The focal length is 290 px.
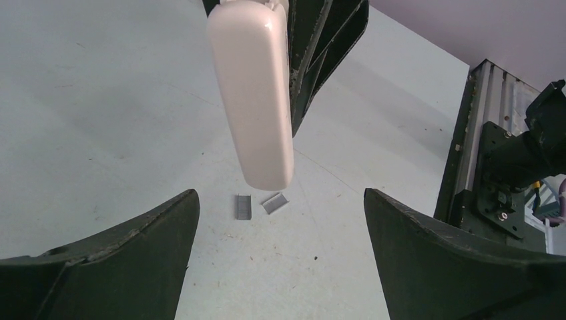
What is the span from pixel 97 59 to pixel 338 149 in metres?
0.309

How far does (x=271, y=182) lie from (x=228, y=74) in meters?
0.064

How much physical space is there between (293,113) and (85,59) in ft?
1.017

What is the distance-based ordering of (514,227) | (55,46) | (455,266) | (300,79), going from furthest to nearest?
(514,227) > (55,46) > (300,79) > (455,266)

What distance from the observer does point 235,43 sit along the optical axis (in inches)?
4.13

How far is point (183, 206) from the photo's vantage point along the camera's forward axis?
0.411 feet

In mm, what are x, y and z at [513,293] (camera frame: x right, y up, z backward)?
(43, -25, -54)

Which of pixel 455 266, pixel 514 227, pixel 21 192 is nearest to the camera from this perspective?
pixel 455 266

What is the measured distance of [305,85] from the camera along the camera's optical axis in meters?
0.150

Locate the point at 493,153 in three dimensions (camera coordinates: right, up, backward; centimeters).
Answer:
(30.1, 1.1, -40.9)

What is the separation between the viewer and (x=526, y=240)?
1.187 feet

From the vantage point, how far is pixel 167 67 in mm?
358

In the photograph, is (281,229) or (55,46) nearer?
(281,229)

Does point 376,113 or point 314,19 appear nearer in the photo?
point 314,19

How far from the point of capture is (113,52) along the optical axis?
346mm

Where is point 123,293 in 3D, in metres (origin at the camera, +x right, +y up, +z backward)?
(-0.045, -0.037, -0.079)

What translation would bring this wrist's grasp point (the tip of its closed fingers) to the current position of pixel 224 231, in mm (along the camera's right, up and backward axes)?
(-55, -49, -121)

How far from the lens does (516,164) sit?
1.223 ft

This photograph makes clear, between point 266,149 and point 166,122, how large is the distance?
8.56 inches

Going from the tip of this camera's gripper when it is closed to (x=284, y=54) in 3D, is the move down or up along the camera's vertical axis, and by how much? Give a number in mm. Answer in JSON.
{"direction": "up", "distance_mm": 61}

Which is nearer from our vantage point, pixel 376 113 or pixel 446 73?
pixel 376 113

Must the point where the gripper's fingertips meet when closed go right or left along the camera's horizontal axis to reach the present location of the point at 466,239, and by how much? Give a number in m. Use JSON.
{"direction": "right", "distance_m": 0.055}

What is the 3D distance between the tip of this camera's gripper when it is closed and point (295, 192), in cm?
16.6

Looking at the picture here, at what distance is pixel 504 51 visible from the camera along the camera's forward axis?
58.2 centimetres

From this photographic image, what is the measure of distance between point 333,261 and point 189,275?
0.447ft

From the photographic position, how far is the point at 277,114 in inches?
4.93

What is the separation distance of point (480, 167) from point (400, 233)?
0.388 m
